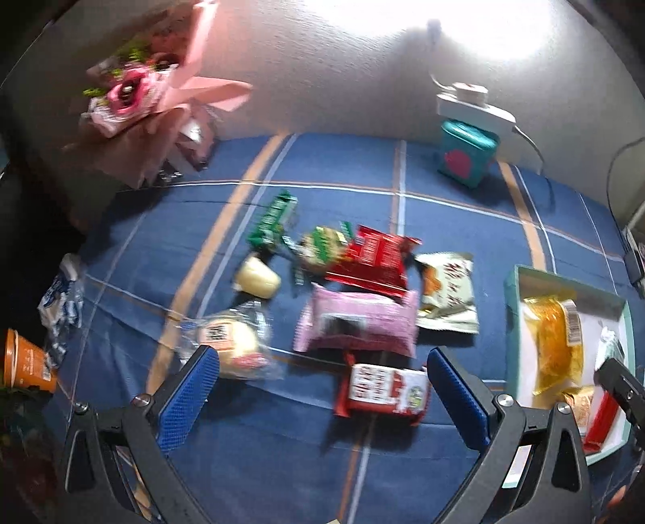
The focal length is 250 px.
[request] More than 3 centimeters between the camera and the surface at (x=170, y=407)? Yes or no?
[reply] yes
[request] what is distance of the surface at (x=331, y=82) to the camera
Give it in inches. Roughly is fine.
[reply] roughly 12 inches
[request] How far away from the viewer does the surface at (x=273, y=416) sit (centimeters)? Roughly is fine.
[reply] roughly 20 centimeters
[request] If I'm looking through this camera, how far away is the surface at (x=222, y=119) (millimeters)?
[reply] roughly 409 millimeters
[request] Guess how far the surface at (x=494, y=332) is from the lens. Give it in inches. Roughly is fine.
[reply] roughly 8 inches
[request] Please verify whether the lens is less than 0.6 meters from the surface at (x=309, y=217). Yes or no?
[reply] yes
